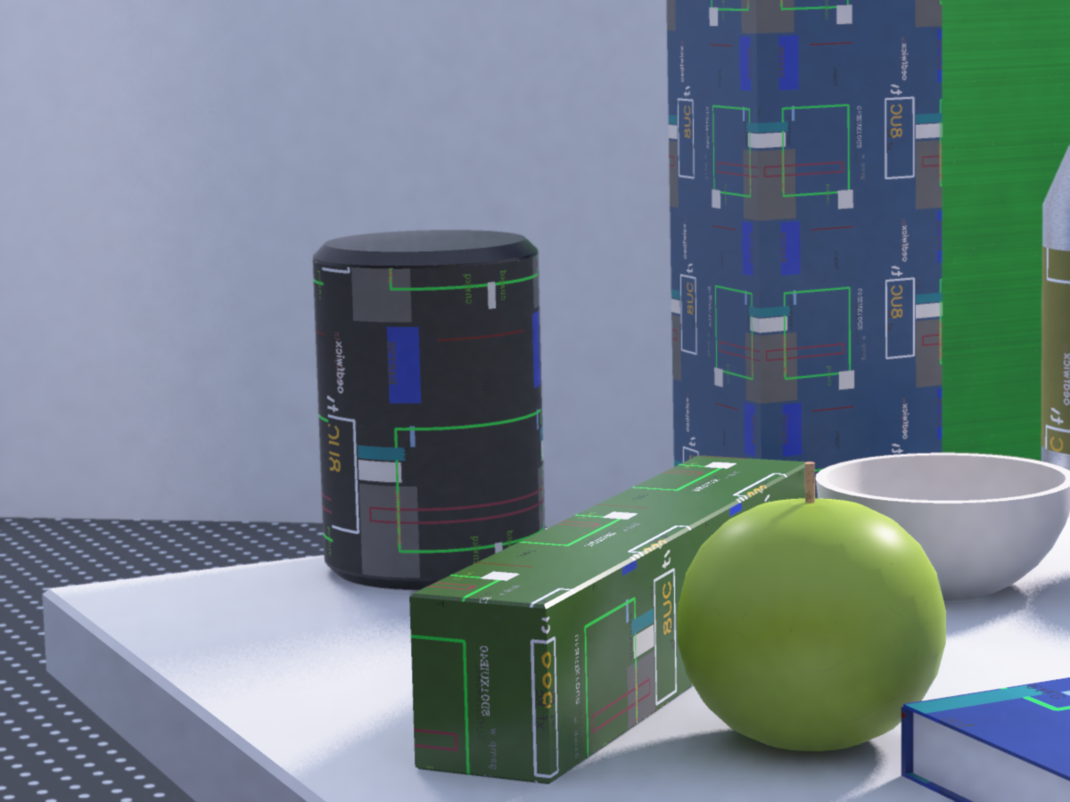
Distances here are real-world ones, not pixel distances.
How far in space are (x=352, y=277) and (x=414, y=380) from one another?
0.038 meters

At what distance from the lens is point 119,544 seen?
13.861 feet

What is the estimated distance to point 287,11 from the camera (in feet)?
13.851

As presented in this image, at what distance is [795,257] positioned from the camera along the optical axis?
910 millimetres

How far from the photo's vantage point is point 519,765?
2.213ft

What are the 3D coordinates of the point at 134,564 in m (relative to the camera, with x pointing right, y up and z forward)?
(-0.601, -0.245, 4.086)

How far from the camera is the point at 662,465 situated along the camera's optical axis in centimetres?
422.4

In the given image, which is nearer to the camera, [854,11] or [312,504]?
[854,11]

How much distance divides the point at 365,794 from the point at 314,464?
3.681 m

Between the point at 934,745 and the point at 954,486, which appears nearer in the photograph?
the point at 934,745

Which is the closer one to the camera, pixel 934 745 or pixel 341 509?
pixel 934 745

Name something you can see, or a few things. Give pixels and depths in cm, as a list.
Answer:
- bowl (963,530): 82.5 cm
- can (427,402): 86.6 cm

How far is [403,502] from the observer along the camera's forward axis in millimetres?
872

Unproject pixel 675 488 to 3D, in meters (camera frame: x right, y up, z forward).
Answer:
(0.041, -0.026, 0.803)

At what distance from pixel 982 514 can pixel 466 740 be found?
21.5cm

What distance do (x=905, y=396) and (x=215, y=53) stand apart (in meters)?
3.422

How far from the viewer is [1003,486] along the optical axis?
891 millimetres

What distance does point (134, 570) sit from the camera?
159.22 inches
